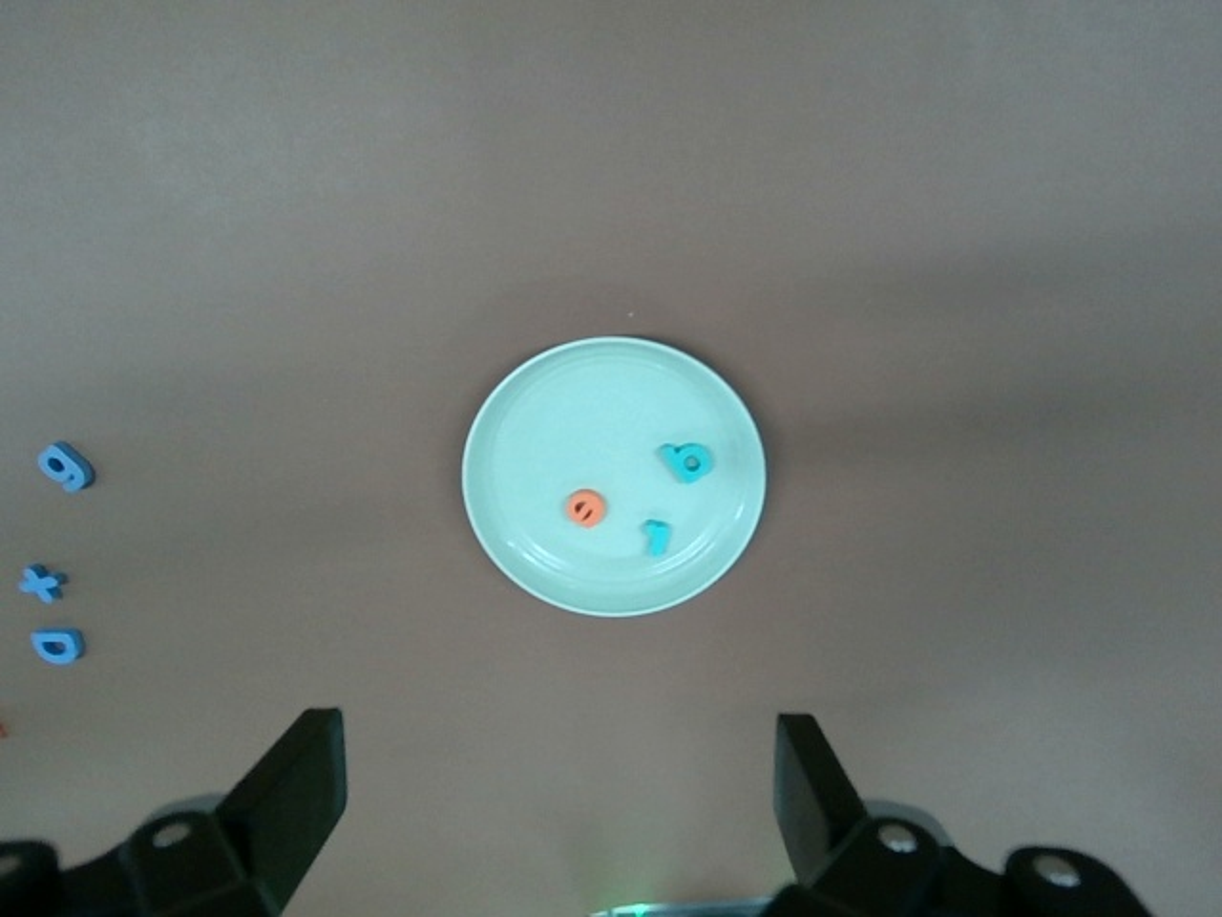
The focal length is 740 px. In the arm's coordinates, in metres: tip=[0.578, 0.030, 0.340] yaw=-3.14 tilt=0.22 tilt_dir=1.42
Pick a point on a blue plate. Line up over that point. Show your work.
Blue plate: pixel (587, 415)
Going straight down, the gripper lands at: (611, 381)
Error right in the picture ≈ -0.016 m
Error up in the picture ≈ -0.023 m
Picture right, in the arm's axes = (cos(yaw), sin(yaw)) = (cos(-3.14), sin(-3.14)) = (-1.000, -0.002)
Picture up, in the arm's axes = (-sin(yaw), cos(yaw)) = (0.002, -1.000)
Move = error right · picture right + error up · picture up = -0.016 · (-1.000, -0.002) + (-0.023) · (0.002, -1.000) = (0.016, 0.023) m
Target = tip + move = (0.578, 0.030) + (0.016, 0.023) = (0.594, 0.053) m
Length of the move = √(0.016² + 0.023²) = 0.028 m
Lined up already (within 0.02 m)? 0.028 ≥ 0.02, so no
